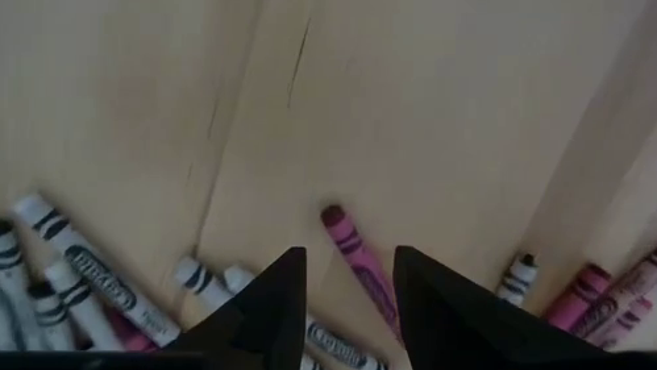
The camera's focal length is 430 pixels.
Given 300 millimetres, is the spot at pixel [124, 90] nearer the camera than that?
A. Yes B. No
A.
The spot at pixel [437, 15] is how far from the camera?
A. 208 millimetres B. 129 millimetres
B.
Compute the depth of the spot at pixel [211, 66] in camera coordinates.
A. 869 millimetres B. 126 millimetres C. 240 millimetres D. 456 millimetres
B.
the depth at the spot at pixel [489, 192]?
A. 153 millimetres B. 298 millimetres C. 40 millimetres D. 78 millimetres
A.
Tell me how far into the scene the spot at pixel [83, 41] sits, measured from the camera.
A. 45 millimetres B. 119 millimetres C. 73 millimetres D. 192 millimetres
B.
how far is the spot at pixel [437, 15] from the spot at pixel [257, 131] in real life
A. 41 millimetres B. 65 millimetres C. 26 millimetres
B.
